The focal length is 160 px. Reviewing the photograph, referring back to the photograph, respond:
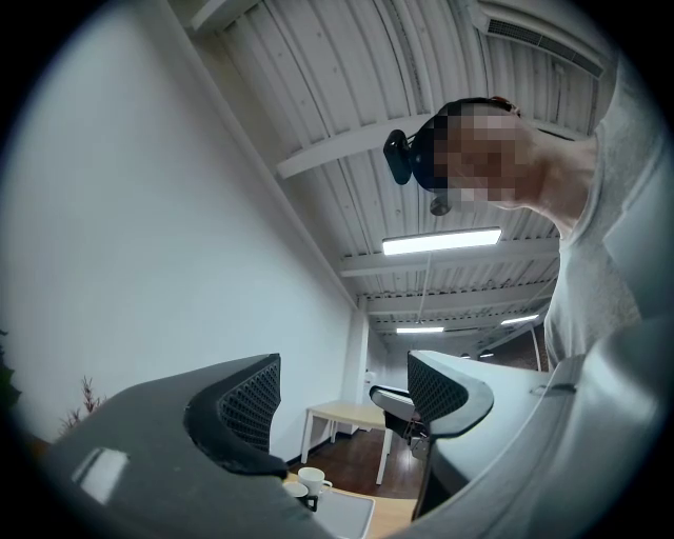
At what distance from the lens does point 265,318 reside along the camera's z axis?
128.5 cm

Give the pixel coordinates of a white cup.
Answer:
[313, 480]

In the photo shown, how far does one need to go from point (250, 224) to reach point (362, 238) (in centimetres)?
143.4

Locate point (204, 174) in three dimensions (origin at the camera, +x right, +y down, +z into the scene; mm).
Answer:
(-950, -680, 832)

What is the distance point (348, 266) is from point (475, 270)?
2.180 metres

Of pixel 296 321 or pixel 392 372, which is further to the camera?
pixel 392 372

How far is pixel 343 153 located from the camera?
1.089 metres

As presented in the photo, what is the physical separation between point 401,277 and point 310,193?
6.685 feet

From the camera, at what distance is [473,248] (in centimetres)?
178.3

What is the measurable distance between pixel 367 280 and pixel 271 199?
2144mm

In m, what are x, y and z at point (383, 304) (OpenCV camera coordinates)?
(0.966, 0.751, 3.243)

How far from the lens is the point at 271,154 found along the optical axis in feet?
3.989

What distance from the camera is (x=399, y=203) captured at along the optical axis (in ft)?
5.379

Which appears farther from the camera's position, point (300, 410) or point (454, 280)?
point (454, 280)

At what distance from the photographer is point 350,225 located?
2.014 metres

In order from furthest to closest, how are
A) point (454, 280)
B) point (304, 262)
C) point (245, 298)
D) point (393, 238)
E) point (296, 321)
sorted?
point (454, 280)
point (304, 262)
point (296, 321)
point (393, 238)
point (245, 298)

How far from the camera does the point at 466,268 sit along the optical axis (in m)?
2.230

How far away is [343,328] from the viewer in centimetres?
276.0
